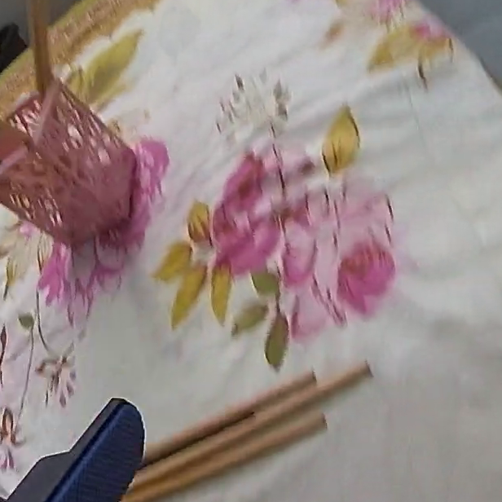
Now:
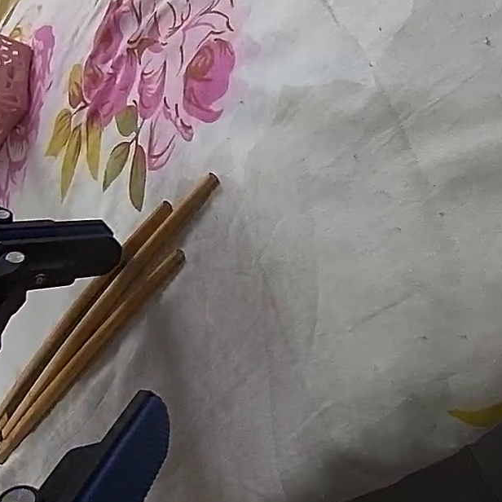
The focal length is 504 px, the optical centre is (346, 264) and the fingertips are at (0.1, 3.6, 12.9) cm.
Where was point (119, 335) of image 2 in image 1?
[234, 470]
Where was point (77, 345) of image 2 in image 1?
[180, 469]
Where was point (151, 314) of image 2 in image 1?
[279, 461]
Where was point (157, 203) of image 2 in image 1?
[300, 371]
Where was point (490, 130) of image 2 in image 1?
out of view
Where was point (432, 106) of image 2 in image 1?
out of view
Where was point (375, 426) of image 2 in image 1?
out of view
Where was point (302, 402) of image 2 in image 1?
out of view
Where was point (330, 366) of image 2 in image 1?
out of view
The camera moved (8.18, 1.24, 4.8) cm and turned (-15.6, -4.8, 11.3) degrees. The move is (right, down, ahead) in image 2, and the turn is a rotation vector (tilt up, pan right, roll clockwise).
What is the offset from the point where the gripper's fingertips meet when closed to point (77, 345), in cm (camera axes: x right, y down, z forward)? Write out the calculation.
Same point in image 1: (180, 469)
Lens distortion: too large to triangulate
Depth ≈ 21.9 cm
Right of the camera ≈ -13.2 cm
Down from the camera ≈ 4.0 cm
Offset = (right, down, depth) − fingertips = (-13.2, 4.0, 21.9) − (0.1, 3.6, 12.9) = (-13.3, 0.4, 9.0) cm
Between the fingers? no
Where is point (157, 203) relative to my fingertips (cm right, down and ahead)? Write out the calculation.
Same point in image 1: (300, 371)
Lens distortion: large, but it has little effect on this depth
Corrected for the turn = (300, 371) rotated by (15.6, 4.8, -11.3) degrees = (351, 235)
Parallax in x = 351 − 157 = 194 px
Pixels from centre = 351 − 346 = 5 px
Depth = (focal length × move right − pixels from centre × move ahead) / parallax = (504 × 8.18 − 5 × 4.8) / 194 = (4122.72 − 24) / 194 = 4098.72 / 194 = 21.1 cm
Right of the camera ≈ -8.4 cm
Down from the camera ≈ -2.7 cm
Offset = (right, down, depth) − fingertips = (-8.4, -2.7, 21.1) − (0.1, 3.6, 12.9) = (-8.5, -6.3, 8.2) cm
Between the fingers? no
